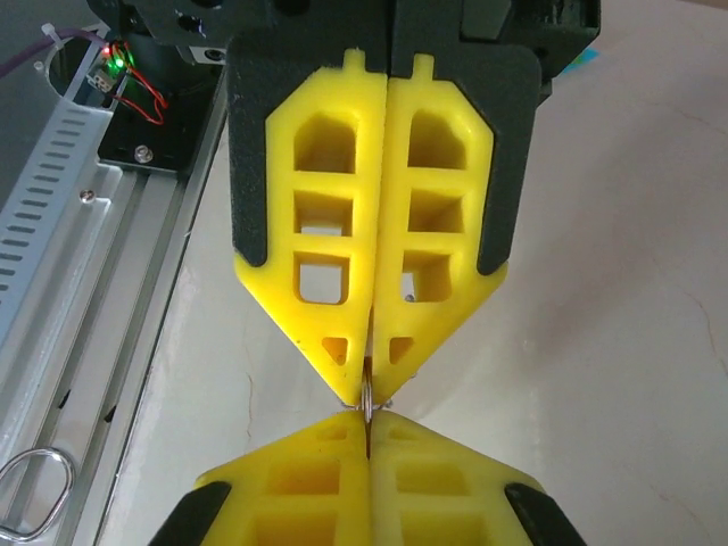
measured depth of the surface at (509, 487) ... 6.3 cm
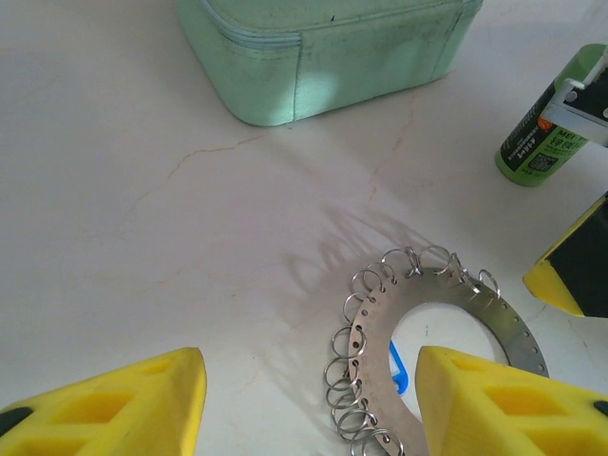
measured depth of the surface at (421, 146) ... 34.3 cm
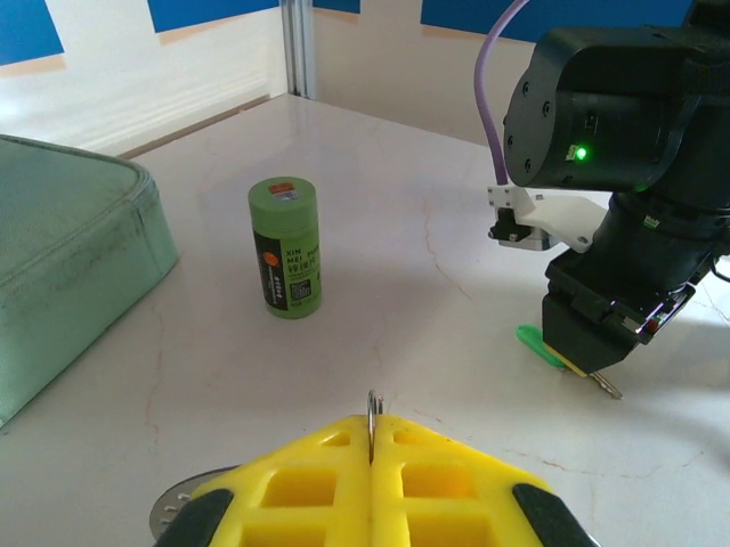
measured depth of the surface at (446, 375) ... 33.6 cm
